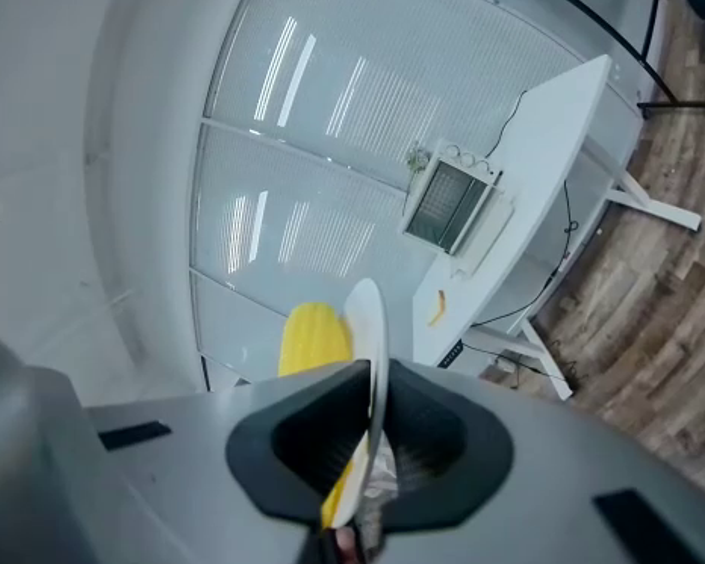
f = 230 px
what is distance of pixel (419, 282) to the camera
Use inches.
51.8 inches
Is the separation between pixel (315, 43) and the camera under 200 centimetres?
yep
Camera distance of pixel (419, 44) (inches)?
27.2 inches
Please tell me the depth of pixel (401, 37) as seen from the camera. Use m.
0.689 metres
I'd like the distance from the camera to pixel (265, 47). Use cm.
81.8 centimetres
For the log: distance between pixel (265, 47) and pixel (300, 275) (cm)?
137.5 centimetres
